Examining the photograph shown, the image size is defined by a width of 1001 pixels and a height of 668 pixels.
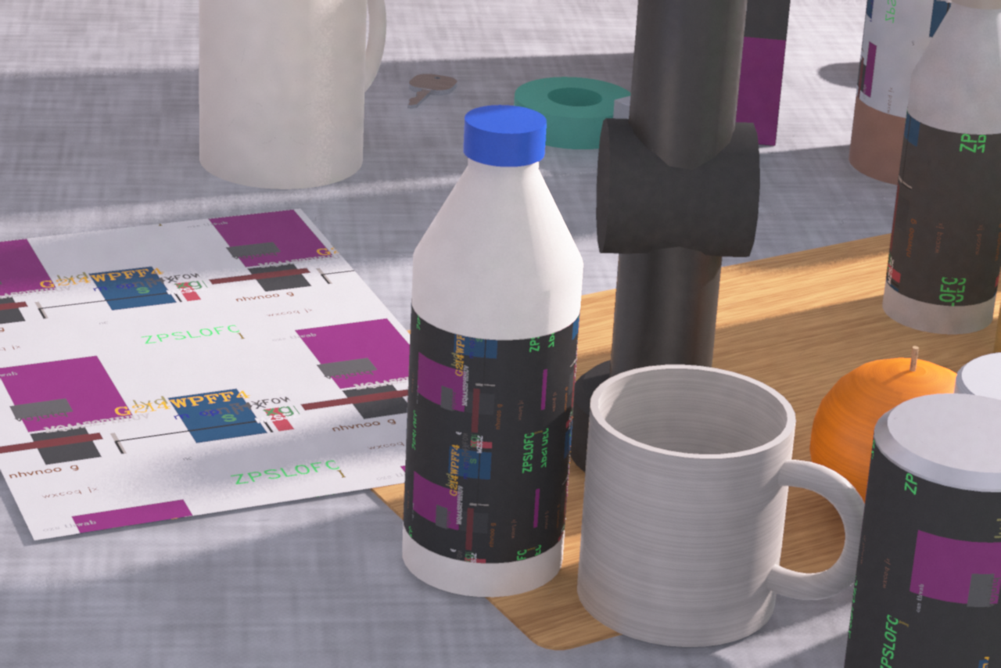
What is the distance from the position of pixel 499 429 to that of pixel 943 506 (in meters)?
0.18

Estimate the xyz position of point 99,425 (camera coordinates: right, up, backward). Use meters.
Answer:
(-0.173, -0.039, -1.066)

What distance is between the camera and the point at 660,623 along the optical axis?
3.035 feet

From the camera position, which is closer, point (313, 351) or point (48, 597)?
point (48, 597)

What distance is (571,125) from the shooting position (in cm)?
139.6

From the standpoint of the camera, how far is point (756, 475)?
905 mm

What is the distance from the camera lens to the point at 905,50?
1345 millimetres

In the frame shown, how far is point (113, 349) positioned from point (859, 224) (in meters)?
0.42

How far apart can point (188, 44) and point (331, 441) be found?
1.765 feet

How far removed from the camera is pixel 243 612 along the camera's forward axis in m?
0.94

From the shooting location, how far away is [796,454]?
3.522 feet

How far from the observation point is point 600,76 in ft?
4.98

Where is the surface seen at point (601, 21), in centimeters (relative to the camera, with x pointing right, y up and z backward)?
(6.6, 20.5, -161.8)

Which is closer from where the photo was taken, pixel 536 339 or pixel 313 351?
pixel 536 339

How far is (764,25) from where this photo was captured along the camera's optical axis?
139.3cm

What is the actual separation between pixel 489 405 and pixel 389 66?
2.073 feet

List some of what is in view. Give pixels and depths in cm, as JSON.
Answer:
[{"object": "mug", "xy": [694, 512], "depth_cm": 90.3}, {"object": "bottle", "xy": [492, 370], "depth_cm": 91.2}]

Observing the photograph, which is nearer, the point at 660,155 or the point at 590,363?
the point at 660,155
